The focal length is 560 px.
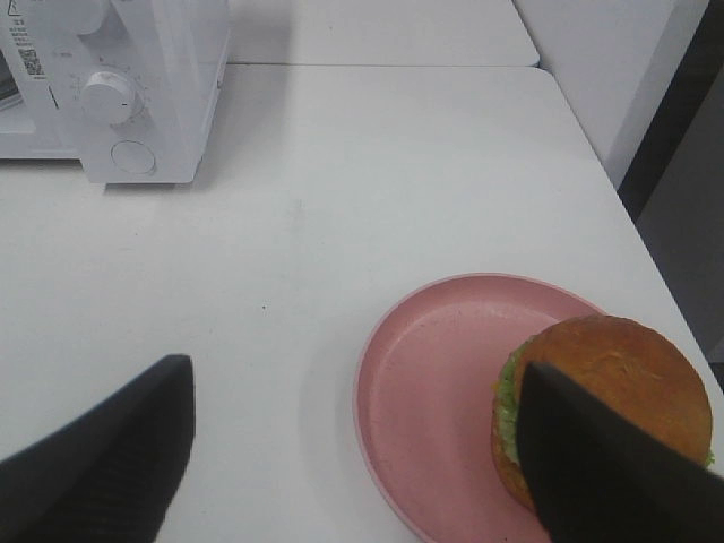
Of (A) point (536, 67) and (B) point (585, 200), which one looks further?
(A) point (536, 67)

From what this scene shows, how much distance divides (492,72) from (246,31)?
32.1 centimetres

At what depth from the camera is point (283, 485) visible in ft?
1.13

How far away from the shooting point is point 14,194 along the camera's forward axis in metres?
0.51

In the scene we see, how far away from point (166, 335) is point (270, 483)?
0.14m

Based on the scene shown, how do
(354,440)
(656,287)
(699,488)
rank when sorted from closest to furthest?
1. (699,488)
2. (354,440)
3. (656,287)

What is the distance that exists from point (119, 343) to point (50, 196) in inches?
7.34

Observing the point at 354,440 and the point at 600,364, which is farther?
the point at 354,440

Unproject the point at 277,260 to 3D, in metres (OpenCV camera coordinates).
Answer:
(-0.071, 0.008, 0.469)

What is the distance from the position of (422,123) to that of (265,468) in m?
0.40

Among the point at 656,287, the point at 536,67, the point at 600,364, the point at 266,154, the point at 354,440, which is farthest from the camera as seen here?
the point at 536,67

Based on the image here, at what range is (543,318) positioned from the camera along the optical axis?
1.414ft

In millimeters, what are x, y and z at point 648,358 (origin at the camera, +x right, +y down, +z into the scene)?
(144, 54, 288)

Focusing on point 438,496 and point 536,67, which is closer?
point 438,496

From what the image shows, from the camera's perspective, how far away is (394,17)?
78.1 centimetres

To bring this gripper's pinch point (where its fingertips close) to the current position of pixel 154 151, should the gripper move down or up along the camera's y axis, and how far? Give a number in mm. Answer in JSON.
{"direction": "up", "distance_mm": 116}

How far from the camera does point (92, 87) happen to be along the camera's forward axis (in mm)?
418

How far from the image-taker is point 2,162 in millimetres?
541

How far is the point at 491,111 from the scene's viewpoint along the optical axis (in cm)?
63.4

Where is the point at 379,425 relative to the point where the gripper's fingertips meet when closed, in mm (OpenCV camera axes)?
(11, 82, 248)

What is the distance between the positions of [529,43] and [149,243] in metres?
0.55

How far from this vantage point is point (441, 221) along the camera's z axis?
50.9 cm

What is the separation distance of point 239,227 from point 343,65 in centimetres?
29.8

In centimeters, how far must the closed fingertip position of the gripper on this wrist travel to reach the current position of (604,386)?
20.8

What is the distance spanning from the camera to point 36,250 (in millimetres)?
467

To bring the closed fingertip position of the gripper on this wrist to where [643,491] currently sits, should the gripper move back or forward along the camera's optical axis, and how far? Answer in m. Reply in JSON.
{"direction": "back", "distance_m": 0.044}

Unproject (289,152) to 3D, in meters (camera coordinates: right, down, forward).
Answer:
(-0.074, -0.100, 0.569)
